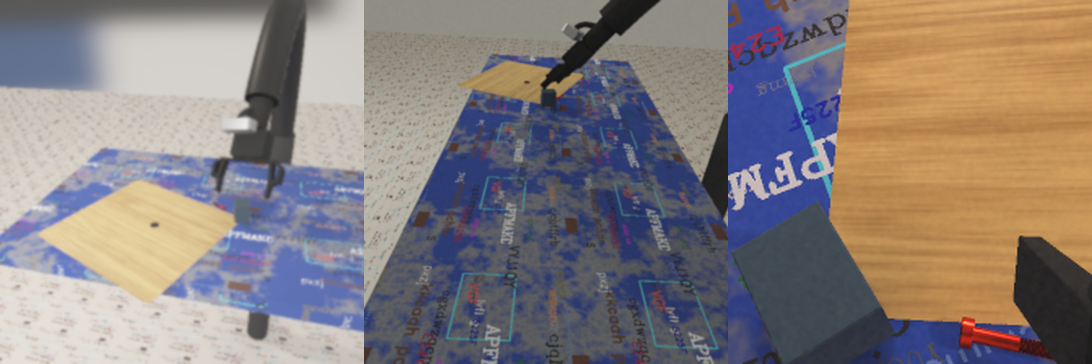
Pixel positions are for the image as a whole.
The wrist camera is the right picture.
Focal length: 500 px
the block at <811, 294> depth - 5.2 in
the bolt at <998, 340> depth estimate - 6.2 in
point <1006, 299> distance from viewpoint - 6.7 in
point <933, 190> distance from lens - 7.4 in
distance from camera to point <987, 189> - 7.4 in
